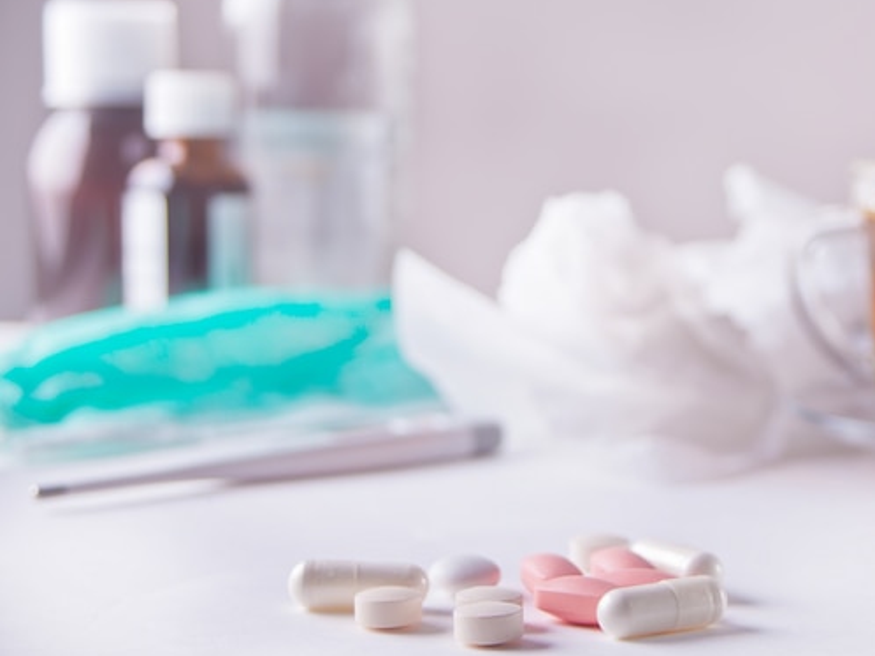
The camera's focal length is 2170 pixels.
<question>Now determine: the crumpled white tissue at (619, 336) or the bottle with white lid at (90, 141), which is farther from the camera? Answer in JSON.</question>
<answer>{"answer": "bottle with white lid"}</answer>
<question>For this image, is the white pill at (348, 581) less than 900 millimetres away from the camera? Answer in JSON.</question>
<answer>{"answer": true}</answer>
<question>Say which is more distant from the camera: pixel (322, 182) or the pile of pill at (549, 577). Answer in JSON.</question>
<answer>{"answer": "pixel (322, 182)"}</answer>
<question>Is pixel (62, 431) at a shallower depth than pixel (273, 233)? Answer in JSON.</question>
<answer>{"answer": true}</answer>
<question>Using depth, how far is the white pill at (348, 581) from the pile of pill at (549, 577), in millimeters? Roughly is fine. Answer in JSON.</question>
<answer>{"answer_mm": 36}</answer>
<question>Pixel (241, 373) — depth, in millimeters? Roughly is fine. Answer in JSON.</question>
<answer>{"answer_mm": 532}</answer>
